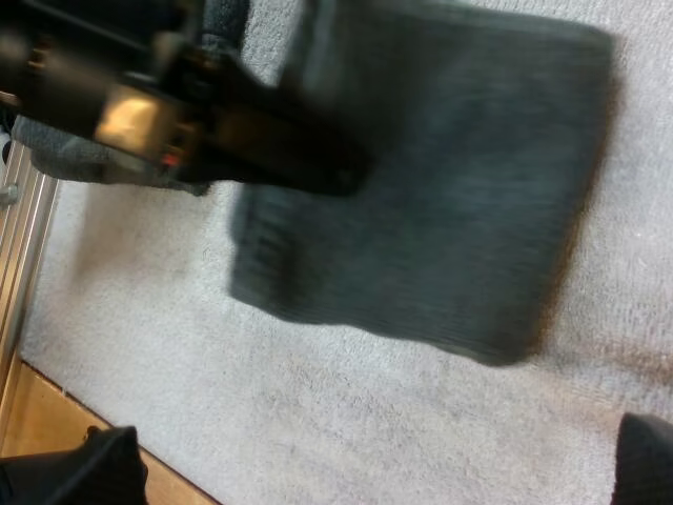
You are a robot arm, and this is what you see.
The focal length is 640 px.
[request] Give me the range from the camera to the spot at x=647, y=402. [cm] Number only.
[reply] 26.7
[request] depth from camera for the spot at x=44, y=330
[cm] Number only.
[reply] 59.6
[request] Camera distance of the spot at x=324, y=132, in cm? Number only.
[reply] 30.7
[request] Tell me the distance from the viewpoint to the spot at x=521, y=379. [cm] Number only.
[reply] 30.0
